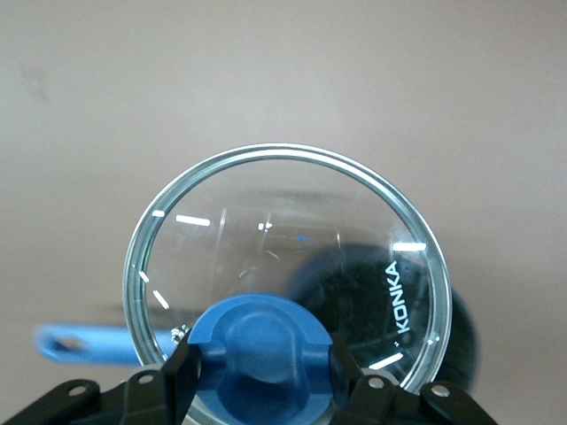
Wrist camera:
**Range to the point at (84, 267)? Tell me briefly.**
Estimated at 0.359 metres.

**Give me the direct distance from the point at (368, 318) to the point at (184, 393). Tell me briefly.**
Estimated: 0.129 metres.

**depth of the point at (184, 393)
Tell me briefly.**
Roughly 0.128 metres from the viewpoint.

**The point at (141, 41) is how far from the camera? Tell me briefly.**
Approximately 0.329 metres.

**Find the depth of the point at (47, 311). Tell me briefly.**
Close to 0.366 metres.

**Tell me the distance between the camera and the point at (12, 127). Answer in a sentence.**
The point at (12, 127) sits about 0.341 metres away.

**The point at (536, 27) or the point at (368, 318), which one's closer? Tell me briefly.**
Looks like the point at (368, 318).

